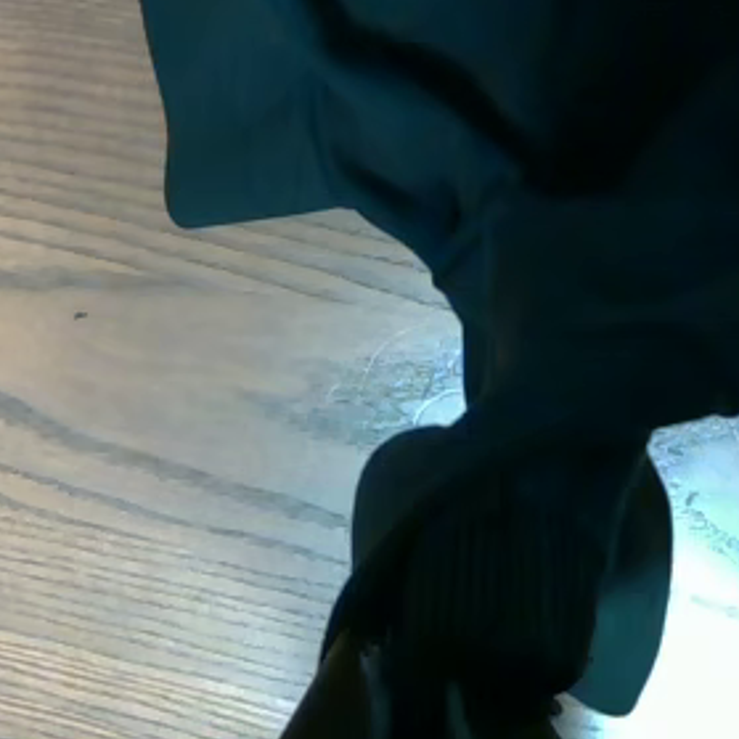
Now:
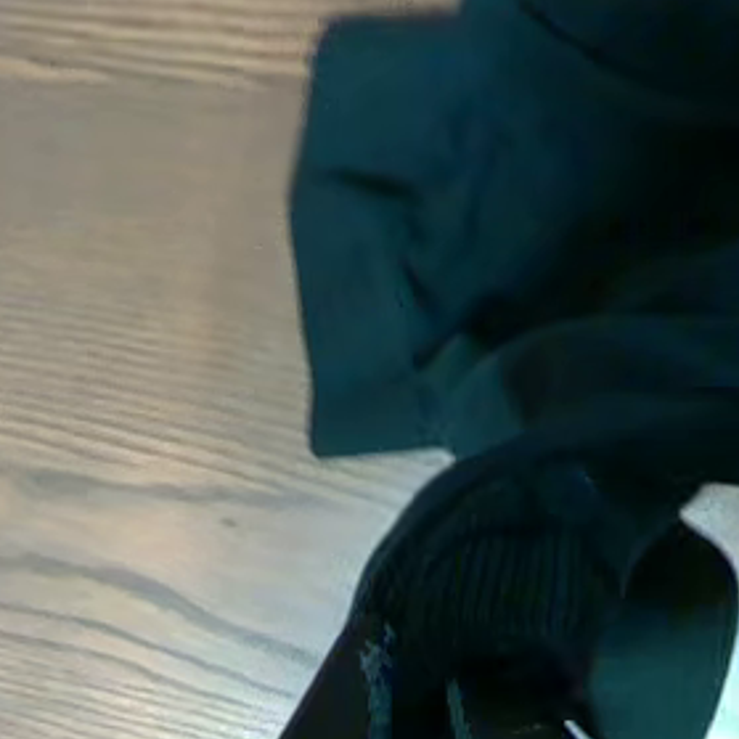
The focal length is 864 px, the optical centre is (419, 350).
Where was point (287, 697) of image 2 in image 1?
[172, 523]
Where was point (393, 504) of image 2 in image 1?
[281, 288]
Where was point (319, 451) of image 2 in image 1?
[182, 220]
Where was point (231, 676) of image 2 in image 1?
[105, 502]
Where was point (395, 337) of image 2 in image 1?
[273, 52]
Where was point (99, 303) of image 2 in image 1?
out of view
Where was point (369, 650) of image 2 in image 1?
on the gripper
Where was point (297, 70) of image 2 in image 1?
out of view
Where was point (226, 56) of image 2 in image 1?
out of view
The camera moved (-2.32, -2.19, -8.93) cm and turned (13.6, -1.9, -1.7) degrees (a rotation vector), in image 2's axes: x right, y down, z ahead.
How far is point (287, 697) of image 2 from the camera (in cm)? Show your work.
Match in image 1: (172, 523)
Lens distortion: small
Without the rotation = (172, 523) rotated by (-13.6, 1.9, 1.7) degrees = (176, 741)
Disparity in x = 176 - 287 = -111 px
Pixels from centre = 176 - 419 = -243 px
Depth = (focal length * move right - pixels from centre * move ahead) / disparity = (864 * (-2.32) - (-243) * (-8.93)) / (-111) = (-2004.48 - 2169.99) / (-111) = -4174.47 / (-111) = 37.6 cm
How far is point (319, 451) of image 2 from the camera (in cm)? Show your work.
Match in image 1: (182, 220)
Lens distortion: small
Without the rotation = (182, 220) rotated by (-13.6, 1.9, 1.7) degrees = (215, 420)
Disparity in x = 215 - 319 = -104 px
Pixels from centre = 215 - 419 = -204 px
Depth = (focal length * move right - pixels from centre * move ahead) / disparity = (864 * (-2.32) - (-204) * (-8.93)) / (-104) = (-2004.48 - 1821.72) / (-104) = -3826.2 / (-104) = 36.8 cm
